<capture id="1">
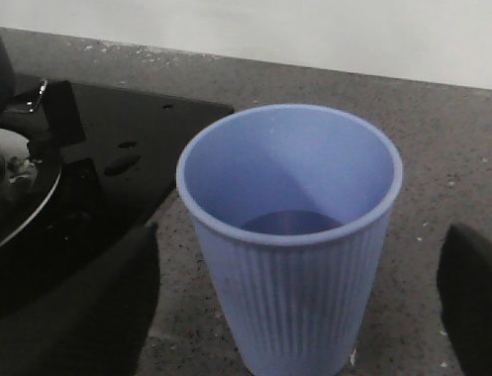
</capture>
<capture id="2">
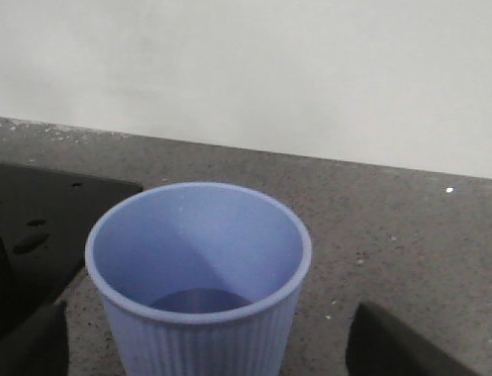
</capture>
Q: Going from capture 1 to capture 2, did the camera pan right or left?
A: right
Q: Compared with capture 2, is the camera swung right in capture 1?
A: no
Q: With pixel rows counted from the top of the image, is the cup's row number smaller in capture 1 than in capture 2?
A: yes
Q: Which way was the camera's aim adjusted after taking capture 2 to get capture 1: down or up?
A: down
